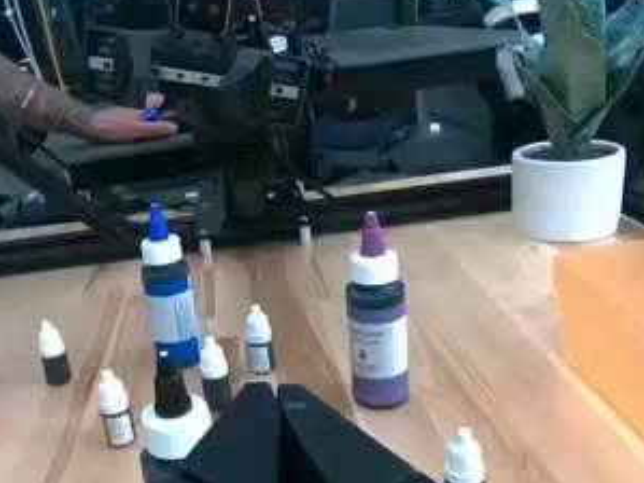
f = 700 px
[request] What depth does the camera see pixel <410, 318> at? Answer in inches.
[reply] 21.0 inches
[request] What depth does the camera see pixel <145, 333> at? Answer in inches.
[reply] 20.9 inches
[request] What depth does the camera see pixel <558, 272> at? Answer in inches.
[reply] 18.1 inches
